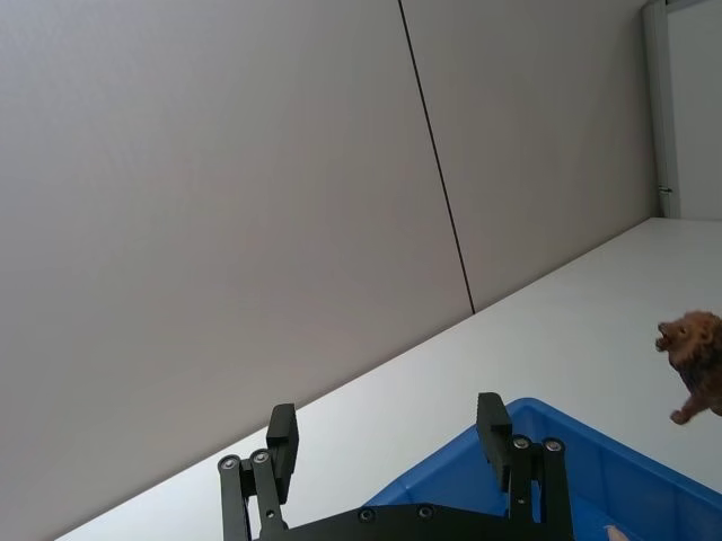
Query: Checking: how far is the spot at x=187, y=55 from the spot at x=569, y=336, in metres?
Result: 0.525 m
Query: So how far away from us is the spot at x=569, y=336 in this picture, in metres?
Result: 0.536 m
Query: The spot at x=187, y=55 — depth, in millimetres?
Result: 437 mm
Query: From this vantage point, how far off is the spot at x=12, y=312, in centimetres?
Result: 39.4 cm
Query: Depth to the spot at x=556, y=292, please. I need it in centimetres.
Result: 64.2 cm
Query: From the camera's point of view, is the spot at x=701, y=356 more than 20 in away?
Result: no
